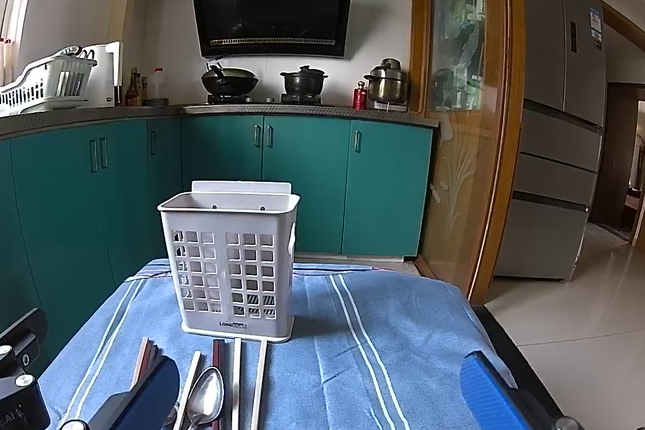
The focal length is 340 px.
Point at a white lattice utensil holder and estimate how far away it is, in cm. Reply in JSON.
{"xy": [230, 235], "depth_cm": 32.8}
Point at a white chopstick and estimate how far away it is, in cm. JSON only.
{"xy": [264, 344], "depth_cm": 37.0}
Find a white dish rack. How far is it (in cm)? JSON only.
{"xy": [59, 91], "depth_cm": 66.6}
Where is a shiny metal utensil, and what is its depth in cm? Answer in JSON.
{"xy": [206, 396], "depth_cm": 27.9}
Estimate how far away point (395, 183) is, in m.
1.67
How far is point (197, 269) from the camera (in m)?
0.35
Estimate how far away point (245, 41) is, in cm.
169.6
